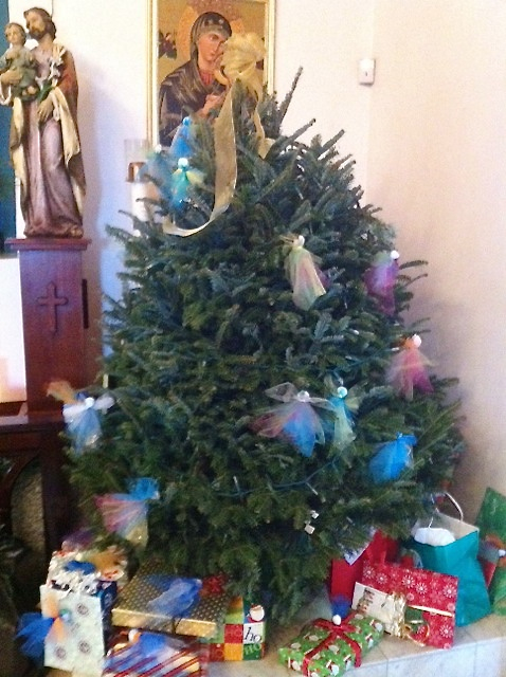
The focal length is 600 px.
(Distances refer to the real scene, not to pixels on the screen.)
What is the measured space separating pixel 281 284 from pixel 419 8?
1382 millimetres

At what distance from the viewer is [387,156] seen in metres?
2.42

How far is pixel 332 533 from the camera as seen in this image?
4.78 feet

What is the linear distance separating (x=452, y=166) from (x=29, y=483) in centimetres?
171

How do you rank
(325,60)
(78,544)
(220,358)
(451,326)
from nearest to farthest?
(220,358)
(78,544)
(451,326)
(325,60)

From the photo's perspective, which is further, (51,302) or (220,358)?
(51,302)

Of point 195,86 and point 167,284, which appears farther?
point 195,86

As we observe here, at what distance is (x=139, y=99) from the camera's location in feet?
7.38

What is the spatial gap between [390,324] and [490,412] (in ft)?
1.70

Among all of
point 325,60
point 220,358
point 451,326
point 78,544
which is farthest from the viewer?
point 325,60

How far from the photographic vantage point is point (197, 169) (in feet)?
4.91

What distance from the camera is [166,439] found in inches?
58.2

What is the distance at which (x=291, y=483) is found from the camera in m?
1.44

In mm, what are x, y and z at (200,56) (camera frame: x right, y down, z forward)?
(-198, -1065, 2281)

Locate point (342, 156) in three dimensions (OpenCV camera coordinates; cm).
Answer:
(37, -77, 253)

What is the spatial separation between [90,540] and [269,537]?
21.9 inches

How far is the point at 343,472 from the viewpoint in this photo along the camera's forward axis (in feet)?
4.80

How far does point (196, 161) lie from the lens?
1510mm

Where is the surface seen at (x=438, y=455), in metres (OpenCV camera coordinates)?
(0.52, 0.33, 1.69)

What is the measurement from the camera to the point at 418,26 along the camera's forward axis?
2.19 m

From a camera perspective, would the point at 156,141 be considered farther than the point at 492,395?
Yes

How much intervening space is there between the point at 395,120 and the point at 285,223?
45.1 inches

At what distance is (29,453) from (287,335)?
3.00ft
